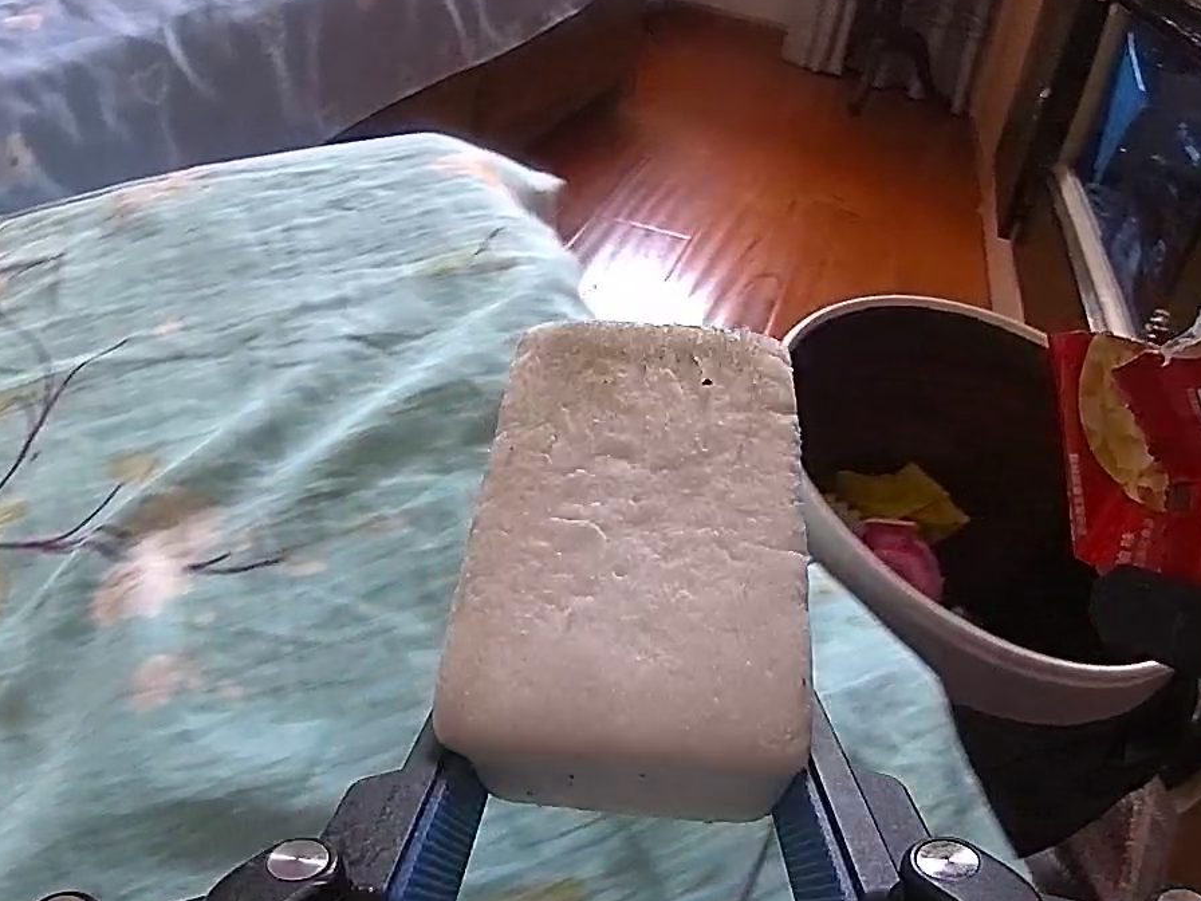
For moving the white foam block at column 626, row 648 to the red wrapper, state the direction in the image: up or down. up
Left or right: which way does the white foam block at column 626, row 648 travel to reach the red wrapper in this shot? right
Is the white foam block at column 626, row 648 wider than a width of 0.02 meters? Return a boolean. true
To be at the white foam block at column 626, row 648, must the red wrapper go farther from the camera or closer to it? closer
